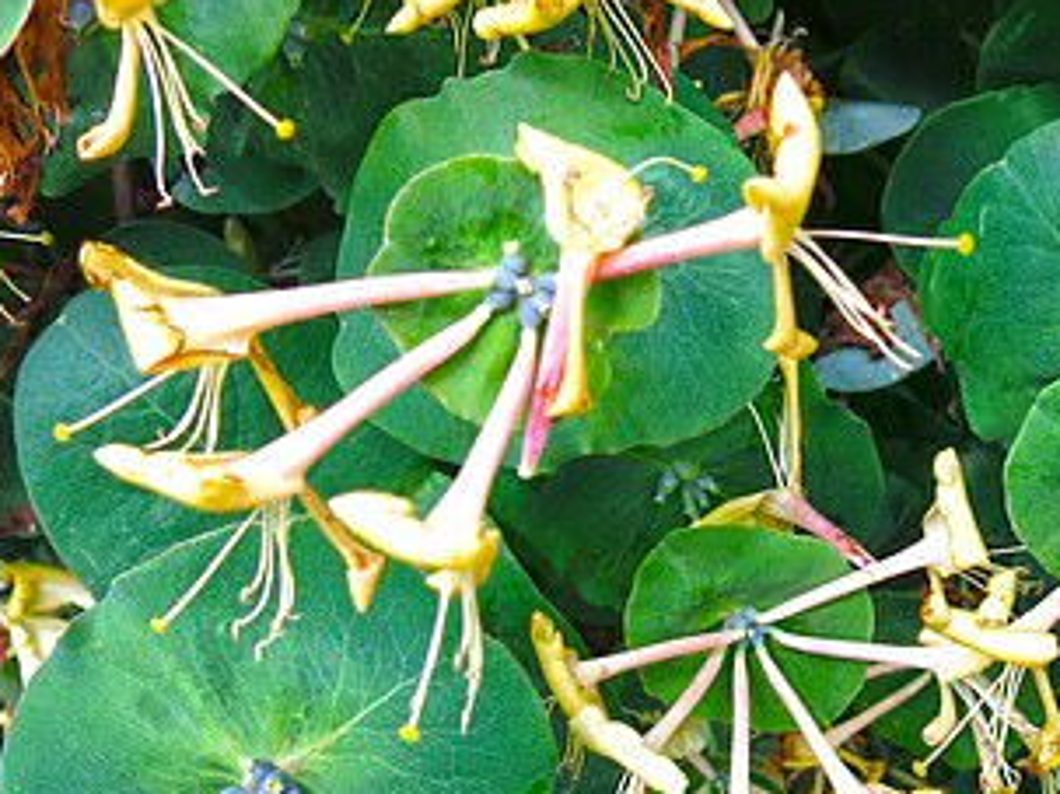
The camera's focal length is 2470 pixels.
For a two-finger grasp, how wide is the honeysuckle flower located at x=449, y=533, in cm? 2.2 cm
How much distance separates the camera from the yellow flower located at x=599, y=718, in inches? 13.8 in
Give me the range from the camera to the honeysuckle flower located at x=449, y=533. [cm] 29.8 cm
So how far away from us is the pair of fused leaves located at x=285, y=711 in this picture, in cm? 37.8 cm
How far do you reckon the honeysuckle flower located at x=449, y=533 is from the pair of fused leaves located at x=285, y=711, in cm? 9.4 cm
